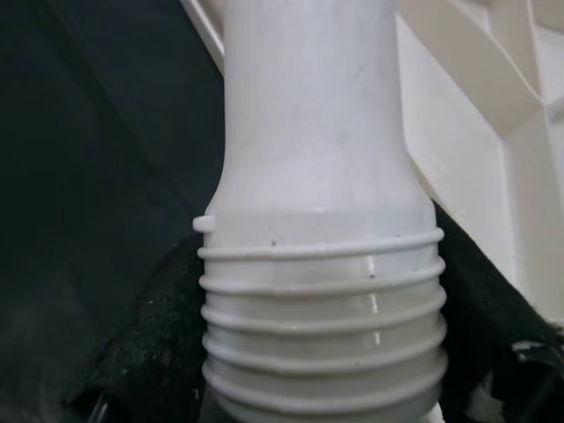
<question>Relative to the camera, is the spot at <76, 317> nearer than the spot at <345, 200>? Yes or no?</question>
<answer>No</answer>
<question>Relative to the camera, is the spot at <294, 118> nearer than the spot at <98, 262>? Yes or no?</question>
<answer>Yes</answer>
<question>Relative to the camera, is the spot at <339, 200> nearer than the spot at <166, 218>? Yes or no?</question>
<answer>Yes</answer>
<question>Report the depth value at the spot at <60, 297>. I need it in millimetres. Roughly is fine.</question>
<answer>181</answer>
